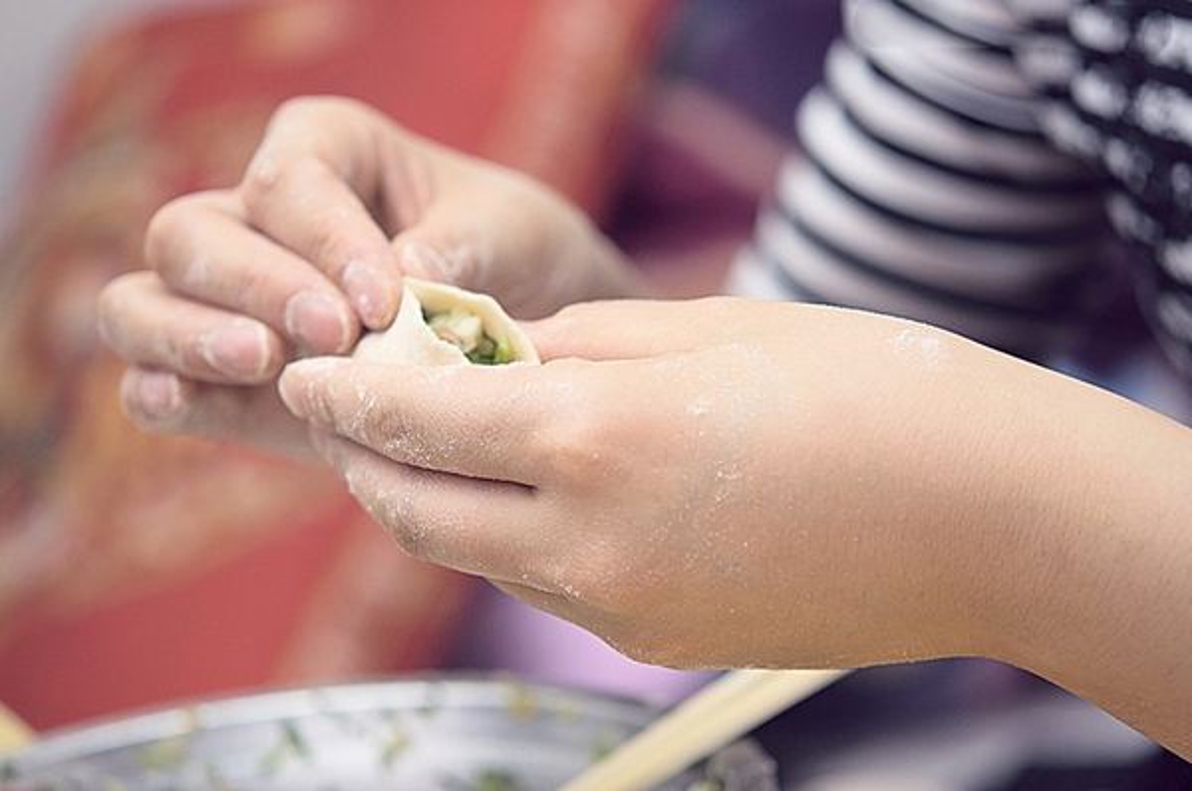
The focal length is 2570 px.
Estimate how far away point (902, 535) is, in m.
0.55
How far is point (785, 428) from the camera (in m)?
0.54
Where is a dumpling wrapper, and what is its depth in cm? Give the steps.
Position in the image: (426, 338)
Opposite edges: (356, 344), (517, 324)
Apparent size = √((517 − 356)² + (344 − 324)²) = 162 px
Physical size ≈ 4.0 cm
Distance = focal length × physical size / apparent size = 2570 × 4.0 / 162 = 63.5 cm
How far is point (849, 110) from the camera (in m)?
0.85
